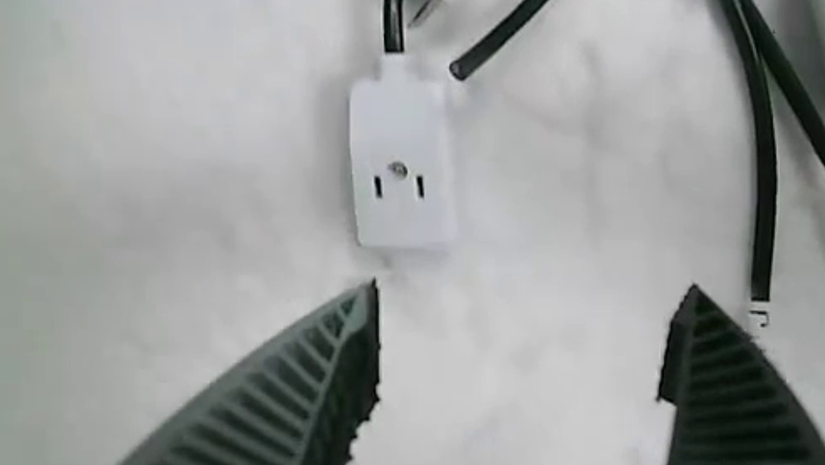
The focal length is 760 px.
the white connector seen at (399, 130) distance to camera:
22 centimetres.
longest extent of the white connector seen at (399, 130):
6 centimetres.
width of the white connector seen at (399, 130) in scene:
3 centimetres.
